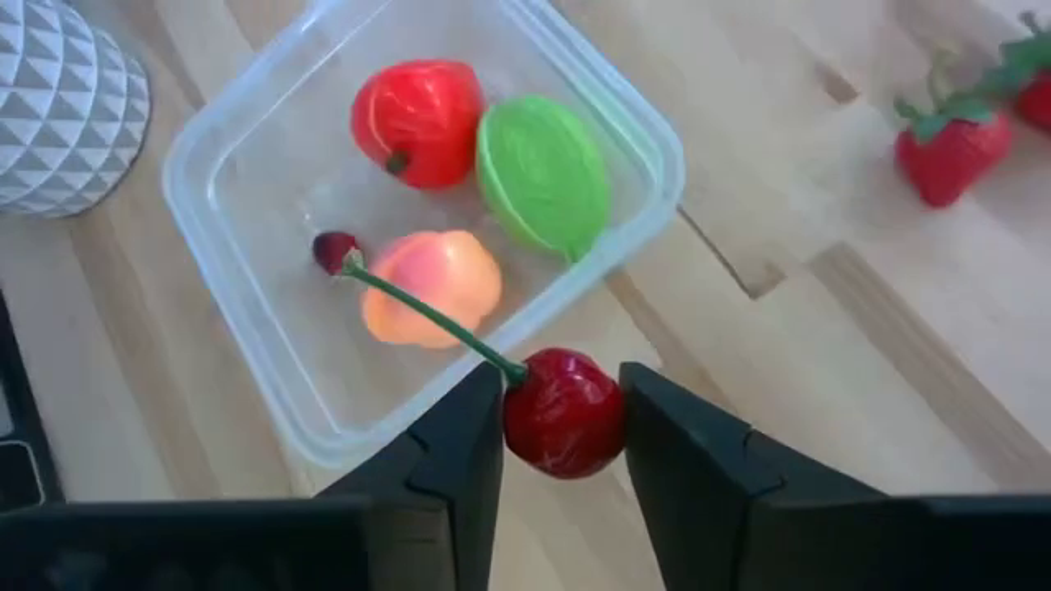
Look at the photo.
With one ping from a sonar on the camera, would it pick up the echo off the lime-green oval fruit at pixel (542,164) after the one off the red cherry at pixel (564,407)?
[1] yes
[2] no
1
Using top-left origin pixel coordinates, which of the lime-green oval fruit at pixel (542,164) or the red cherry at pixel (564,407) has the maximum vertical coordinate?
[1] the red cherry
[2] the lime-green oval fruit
1
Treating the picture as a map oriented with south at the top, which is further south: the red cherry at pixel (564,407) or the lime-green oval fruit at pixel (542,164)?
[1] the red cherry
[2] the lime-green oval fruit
2
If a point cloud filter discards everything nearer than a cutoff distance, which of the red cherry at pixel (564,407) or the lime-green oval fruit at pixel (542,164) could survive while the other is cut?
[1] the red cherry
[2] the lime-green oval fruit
2
